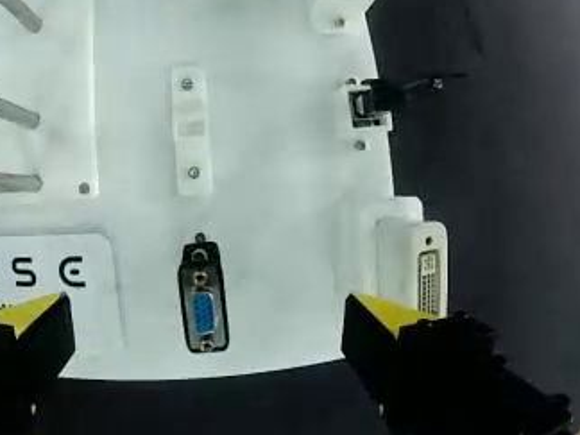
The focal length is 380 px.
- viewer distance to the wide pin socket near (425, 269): 0.13 m
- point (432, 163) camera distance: 0.20 m
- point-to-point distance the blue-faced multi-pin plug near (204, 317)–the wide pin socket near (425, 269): 0.08 m
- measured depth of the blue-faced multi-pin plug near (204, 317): 0.12 m
